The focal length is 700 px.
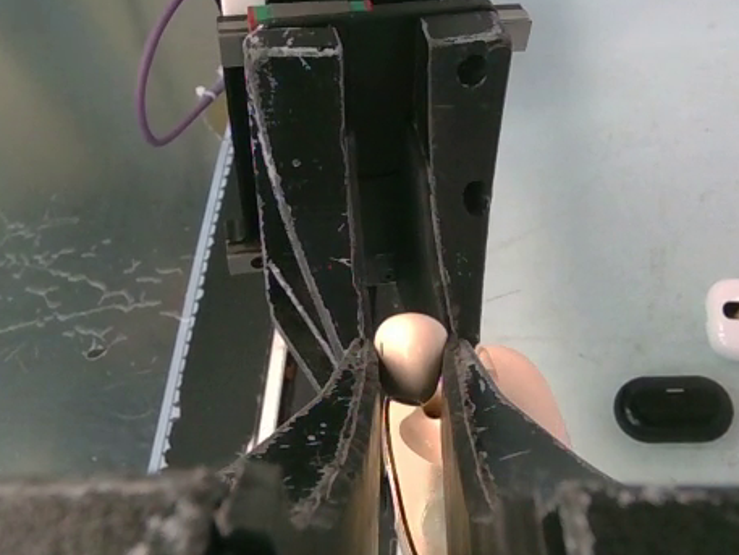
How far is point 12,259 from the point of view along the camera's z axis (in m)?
0.558

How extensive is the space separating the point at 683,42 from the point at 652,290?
232 mm

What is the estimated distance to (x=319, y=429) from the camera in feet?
0.315

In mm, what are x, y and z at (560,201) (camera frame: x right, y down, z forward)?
(139, -55, 495)

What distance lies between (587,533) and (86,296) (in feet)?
1.770

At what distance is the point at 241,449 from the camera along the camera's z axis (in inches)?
17.55

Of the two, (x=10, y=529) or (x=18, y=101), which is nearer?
(x=10, y=529)

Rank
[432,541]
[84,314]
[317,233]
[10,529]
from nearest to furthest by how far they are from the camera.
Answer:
[10,529]
[432,541]
[317,233]
[84,314]

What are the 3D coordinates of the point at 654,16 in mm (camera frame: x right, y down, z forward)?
(240, -219, 567)

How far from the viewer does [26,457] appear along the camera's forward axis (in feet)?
1.549

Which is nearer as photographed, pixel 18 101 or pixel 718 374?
pixel 718 374

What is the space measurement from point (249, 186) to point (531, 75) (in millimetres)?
414

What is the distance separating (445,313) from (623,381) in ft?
0.933

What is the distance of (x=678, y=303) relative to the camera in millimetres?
442

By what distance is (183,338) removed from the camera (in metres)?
0.494

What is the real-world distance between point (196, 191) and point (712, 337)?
389 millimetres

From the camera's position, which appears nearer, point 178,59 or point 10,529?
point 10,529

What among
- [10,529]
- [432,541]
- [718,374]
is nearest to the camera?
[10,529]

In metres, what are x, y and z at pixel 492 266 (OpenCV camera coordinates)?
(0.086, -0.008, 0.481)

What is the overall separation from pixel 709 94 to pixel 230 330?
0.401 m

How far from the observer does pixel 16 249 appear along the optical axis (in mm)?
562

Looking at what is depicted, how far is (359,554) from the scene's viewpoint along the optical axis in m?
0.081

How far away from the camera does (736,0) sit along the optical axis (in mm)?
560
